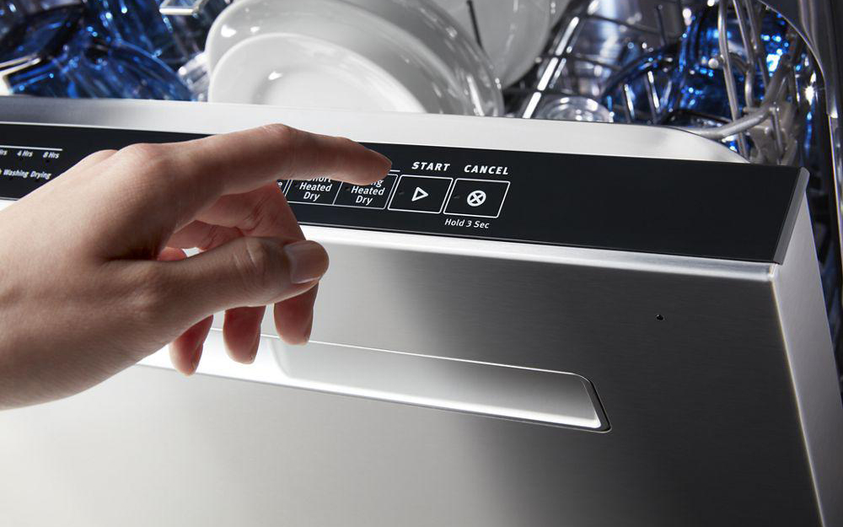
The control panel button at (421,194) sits 45.3 centimetres from the camera.
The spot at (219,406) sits 54.2 centimetres from the camera.
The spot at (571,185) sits 43.9 centimetres from the camera.
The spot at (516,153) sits 45.6 centimetres from the camera.
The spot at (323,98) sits 64.3 centimetres from the camera.
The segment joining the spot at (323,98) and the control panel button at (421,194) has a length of 20.5 centimetres.
